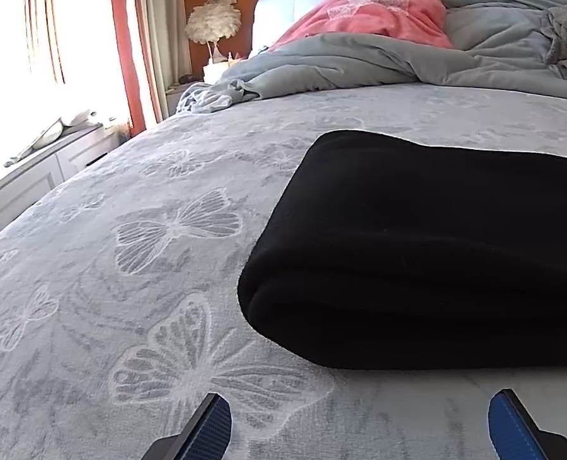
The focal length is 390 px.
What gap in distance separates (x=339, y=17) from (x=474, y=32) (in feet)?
1.530

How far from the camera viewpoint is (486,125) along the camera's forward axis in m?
0.552

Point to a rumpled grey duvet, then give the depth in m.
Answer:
(453,55), 0.960 m

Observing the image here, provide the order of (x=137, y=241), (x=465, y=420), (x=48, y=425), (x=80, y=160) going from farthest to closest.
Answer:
1. (x=80, y=160)
2. (x=137, y=241)
3. (x=48, y=425)
4. (x=465, y=420)

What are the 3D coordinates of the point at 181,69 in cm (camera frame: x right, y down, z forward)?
(-62.4, -94.3, 210.4)

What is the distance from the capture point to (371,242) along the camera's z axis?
14.9 centimetres

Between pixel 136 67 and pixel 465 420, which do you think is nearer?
pixel 465 420

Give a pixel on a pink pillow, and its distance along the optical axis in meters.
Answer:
(379,14), 1.071 meters

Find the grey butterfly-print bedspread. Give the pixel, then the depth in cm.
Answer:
(75, 315), 24.4 cm

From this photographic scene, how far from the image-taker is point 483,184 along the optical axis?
222mm

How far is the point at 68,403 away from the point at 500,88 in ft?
3.681

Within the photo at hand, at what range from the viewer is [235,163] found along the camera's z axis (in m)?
0.467

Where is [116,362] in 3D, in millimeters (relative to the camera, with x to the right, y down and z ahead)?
(-97, 69, 197)

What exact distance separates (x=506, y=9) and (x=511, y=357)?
156.5 centimetres

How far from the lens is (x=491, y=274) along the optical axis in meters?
0.139

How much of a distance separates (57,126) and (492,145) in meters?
1.685

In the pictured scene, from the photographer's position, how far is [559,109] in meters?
0.712

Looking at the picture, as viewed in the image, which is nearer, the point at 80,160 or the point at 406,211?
the point at 406,211

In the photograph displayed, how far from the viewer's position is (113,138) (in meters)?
1.757

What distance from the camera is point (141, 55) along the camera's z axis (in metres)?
1.618
